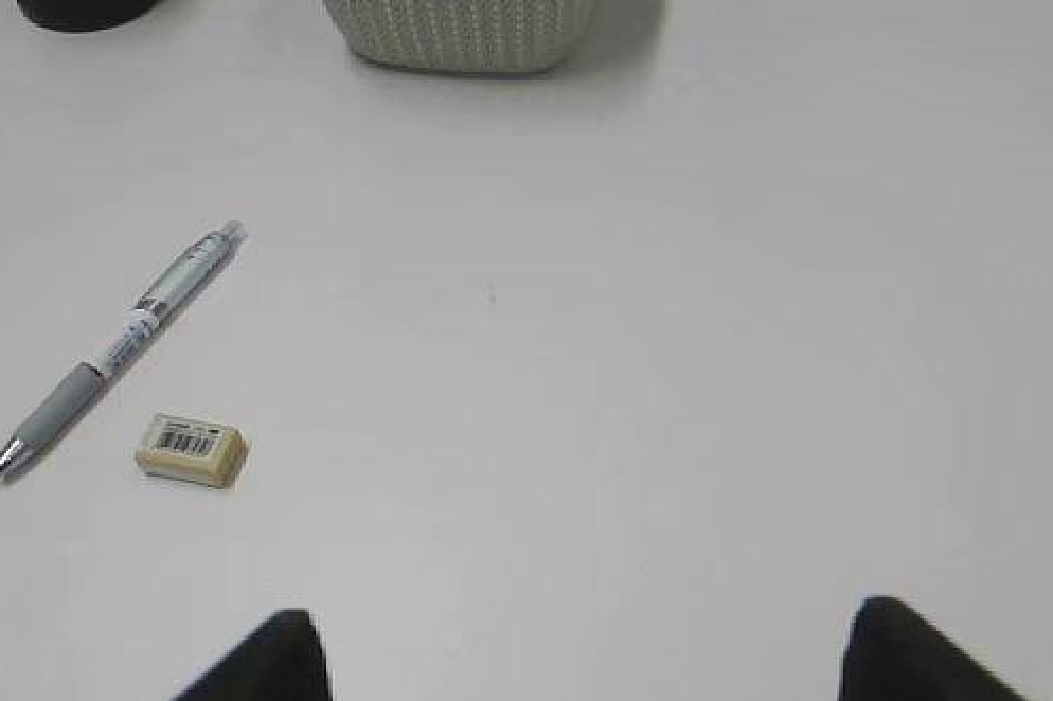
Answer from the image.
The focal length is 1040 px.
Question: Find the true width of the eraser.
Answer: 2.3 cm

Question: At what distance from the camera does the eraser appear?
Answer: 38.3 cm

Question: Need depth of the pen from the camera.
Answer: 41.3 cm

